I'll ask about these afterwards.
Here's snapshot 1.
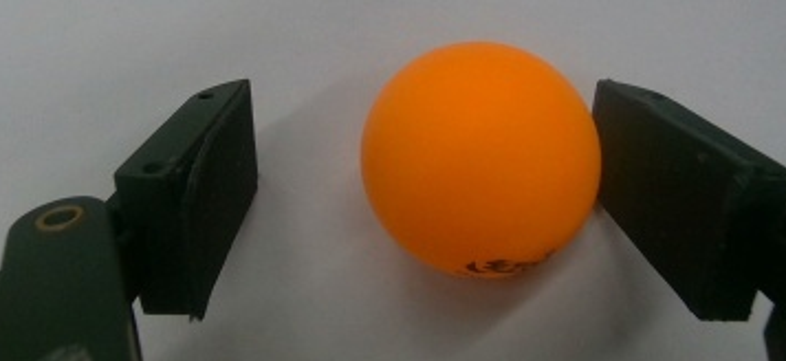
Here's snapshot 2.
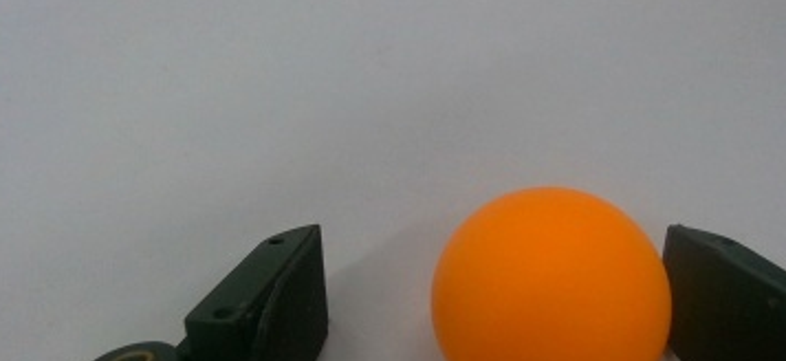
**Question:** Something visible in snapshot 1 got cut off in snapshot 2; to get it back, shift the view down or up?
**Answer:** down

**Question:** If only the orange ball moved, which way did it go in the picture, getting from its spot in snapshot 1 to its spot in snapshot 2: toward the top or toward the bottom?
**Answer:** toward the bottom

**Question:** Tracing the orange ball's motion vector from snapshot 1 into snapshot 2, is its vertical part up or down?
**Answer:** down

